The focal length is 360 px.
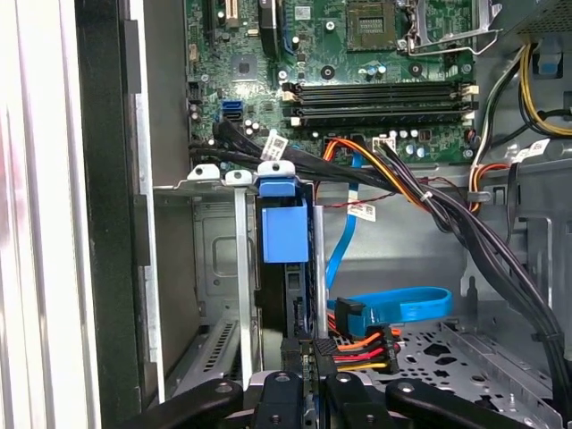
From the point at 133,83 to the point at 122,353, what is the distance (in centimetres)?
11.9

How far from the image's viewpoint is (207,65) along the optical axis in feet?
0.995

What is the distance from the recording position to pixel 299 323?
17.5cm

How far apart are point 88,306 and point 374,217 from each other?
27.5 centimetres

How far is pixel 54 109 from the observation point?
0.326m

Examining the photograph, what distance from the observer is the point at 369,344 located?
18.0 centimetres

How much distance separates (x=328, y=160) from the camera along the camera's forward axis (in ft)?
0.792

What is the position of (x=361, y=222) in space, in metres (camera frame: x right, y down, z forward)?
(0.071, 0.004, 0.327)

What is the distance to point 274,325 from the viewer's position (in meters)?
0.175

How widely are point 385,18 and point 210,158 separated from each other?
0.626ft

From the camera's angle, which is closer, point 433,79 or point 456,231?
point 456,231

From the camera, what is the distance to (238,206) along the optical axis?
170 millimetres

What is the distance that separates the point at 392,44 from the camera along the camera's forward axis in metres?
0.300

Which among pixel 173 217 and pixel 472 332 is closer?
pixel 173 217

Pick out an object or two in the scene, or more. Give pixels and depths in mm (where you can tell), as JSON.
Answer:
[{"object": "motherboard", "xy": [357, 54], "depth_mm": 302}, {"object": "disk", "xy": [283, 229], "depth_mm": 168}, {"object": "blue data cable", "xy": [402, 304]}]

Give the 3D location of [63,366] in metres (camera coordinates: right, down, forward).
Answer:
(-0.211, 0.142, 0.336)

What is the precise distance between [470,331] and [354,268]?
0.117 m

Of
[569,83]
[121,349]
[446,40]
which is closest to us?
[121,349]
